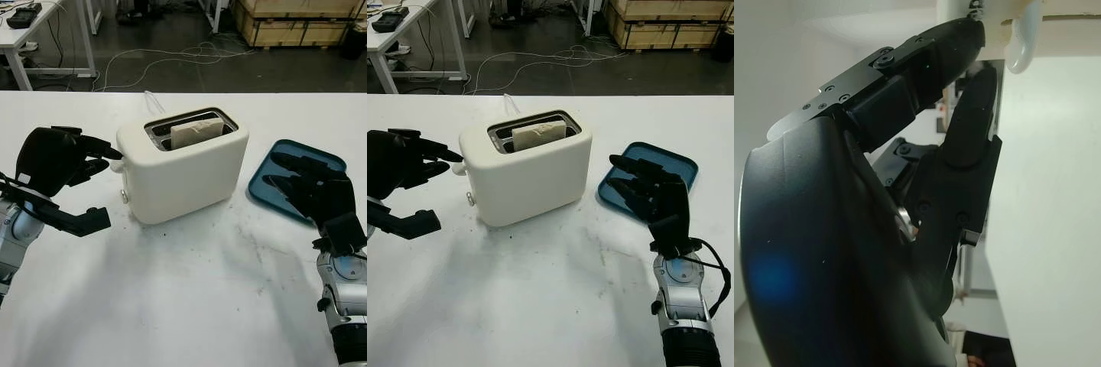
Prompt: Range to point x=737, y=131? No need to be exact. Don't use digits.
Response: two thousand six hundred twenty-eight millimetres

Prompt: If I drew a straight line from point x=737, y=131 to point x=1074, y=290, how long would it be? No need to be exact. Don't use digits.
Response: three thousand three hundred eighty millimetres

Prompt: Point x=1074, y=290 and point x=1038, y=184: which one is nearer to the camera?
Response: point x=1074, y=290

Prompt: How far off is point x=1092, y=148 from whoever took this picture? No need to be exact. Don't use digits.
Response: two hundred sixty-five millimetres

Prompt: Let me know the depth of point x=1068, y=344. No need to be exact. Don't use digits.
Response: three hundred forty-three millimetres

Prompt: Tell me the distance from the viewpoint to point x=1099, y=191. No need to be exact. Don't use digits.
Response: two hundred sixty millimetres

